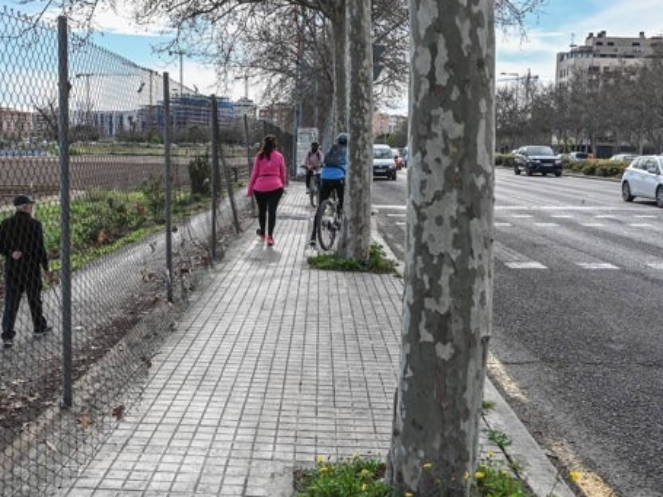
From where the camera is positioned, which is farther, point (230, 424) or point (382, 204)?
point (382, 204)

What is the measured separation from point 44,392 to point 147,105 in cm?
319

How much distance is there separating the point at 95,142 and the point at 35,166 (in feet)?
3.21

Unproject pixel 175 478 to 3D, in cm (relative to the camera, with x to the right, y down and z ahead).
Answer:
(-77, 114, 394)

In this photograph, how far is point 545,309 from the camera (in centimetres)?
889

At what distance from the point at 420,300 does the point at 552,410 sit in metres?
2.58

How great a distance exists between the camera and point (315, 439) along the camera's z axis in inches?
179

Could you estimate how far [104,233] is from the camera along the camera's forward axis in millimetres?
8893

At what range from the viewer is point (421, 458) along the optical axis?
11.3 ft

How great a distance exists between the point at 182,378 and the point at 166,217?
93.3 inches

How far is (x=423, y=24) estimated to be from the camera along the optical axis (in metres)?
3.26

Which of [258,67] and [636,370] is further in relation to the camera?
[258,67]

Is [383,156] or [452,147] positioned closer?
[452,147]

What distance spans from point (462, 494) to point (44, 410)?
295 centimetres

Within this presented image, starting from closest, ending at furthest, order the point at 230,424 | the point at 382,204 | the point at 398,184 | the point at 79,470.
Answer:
1. the point at 79,470
2. the point at 230,424
3. the point at 382,204
4. the point at 398,184

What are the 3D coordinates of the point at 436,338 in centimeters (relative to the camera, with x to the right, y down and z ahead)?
(44, 38, 338)

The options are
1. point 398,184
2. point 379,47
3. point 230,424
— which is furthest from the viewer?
point 398,184

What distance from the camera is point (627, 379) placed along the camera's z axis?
246 inches

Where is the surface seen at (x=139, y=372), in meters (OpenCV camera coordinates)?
(-1.42, 0.91, 5.83)

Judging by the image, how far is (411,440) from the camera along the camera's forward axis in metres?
3.47

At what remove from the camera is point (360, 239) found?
35.7ft

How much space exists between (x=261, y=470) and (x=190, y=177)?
37.6 ft

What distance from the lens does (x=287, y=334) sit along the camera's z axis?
23.3 feet
